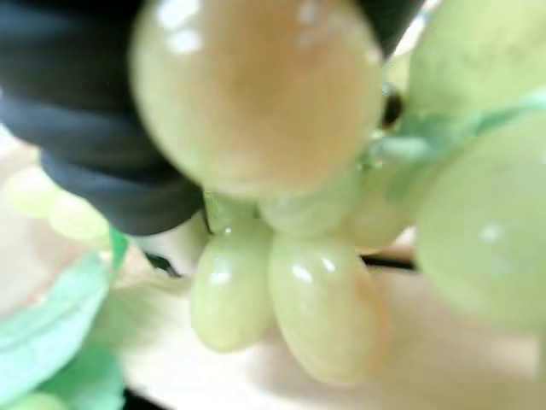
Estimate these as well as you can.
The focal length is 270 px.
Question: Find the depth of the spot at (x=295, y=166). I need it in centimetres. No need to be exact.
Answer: 6

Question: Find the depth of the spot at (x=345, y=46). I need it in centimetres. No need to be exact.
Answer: 6

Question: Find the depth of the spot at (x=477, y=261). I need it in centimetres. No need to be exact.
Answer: 7

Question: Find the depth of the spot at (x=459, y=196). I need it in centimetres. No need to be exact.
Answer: 7

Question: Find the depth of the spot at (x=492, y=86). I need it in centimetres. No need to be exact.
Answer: 7

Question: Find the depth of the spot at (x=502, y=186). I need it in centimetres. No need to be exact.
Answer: 7

